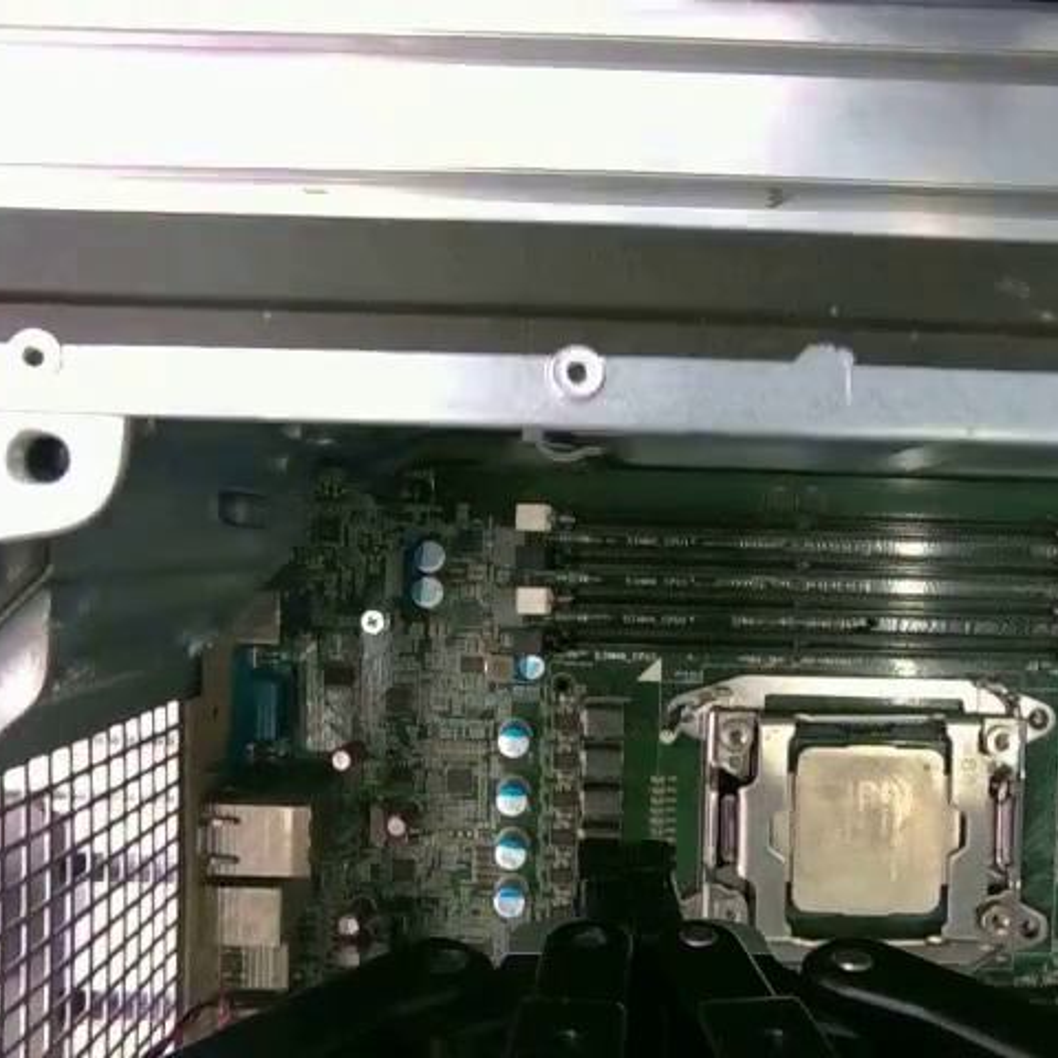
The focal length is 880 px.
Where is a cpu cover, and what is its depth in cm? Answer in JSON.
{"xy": [858, 713], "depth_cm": 22.7}
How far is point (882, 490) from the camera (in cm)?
22.9
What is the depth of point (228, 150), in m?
0.25
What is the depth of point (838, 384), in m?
0.08
